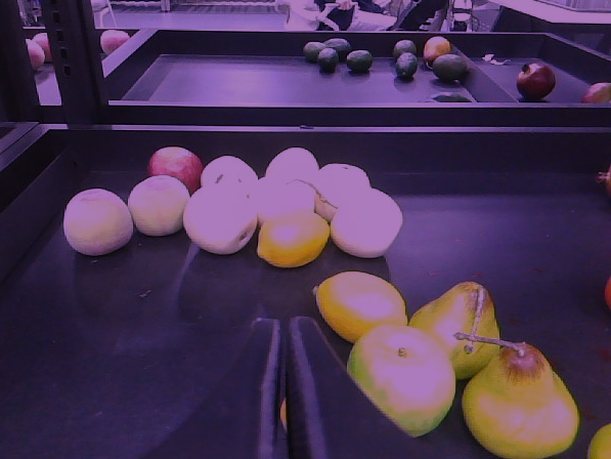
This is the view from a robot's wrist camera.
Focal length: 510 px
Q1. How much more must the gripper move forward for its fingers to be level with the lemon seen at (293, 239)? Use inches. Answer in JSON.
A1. {"estimate_in": 16.4}

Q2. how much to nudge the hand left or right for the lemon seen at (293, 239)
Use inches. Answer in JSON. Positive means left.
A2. {"left_in": -0.7}

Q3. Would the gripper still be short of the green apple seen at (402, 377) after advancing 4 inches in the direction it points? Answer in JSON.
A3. {"estimate": true}

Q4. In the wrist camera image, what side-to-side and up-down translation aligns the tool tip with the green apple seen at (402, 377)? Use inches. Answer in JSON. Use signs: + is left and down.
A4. {"left_in": -3.5, "down_in": 6.1}

